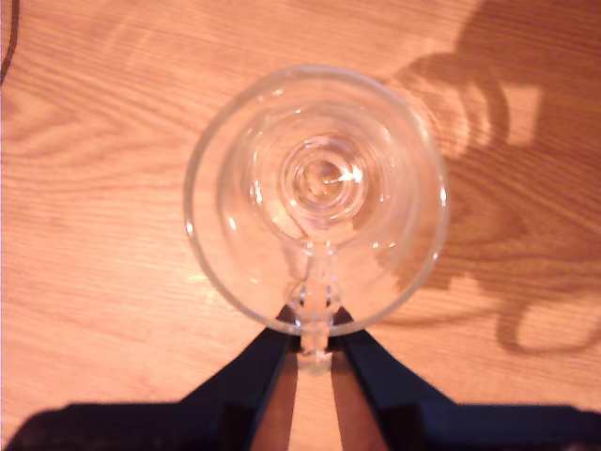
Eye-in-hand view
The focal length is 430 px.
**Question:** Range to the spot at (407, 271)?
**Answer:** 240 mm

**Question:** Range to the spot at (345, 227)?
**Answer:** 248 mm

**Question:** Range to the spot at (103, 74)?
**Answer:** 225 mm

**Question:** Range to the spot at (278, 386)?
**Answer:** 91 mm

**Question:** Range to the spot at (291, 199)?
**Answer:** 248 mm

